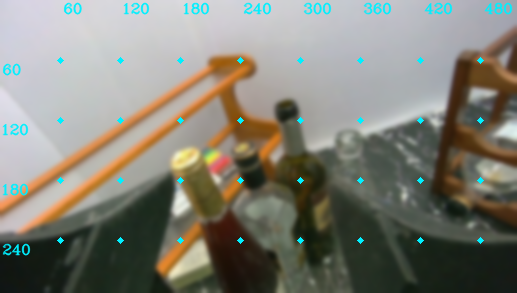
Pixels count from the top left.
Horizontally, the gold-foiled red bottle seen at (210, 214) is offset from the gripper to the left.
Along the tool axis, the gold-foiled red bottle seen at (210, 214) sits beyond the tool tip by 2.8 cm.
